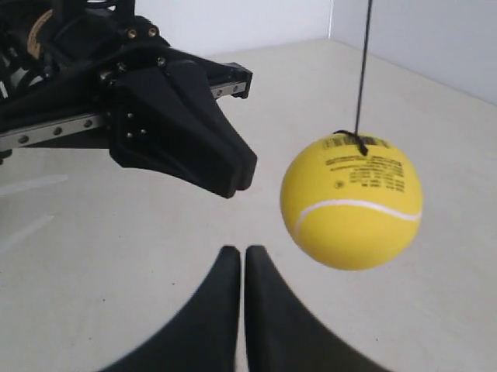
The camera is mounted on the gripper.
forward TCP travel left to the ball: 0.6 cm
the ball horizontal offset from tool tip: Right: 3.3 cm
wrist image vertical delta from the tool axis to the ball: Up: 2.0 cm
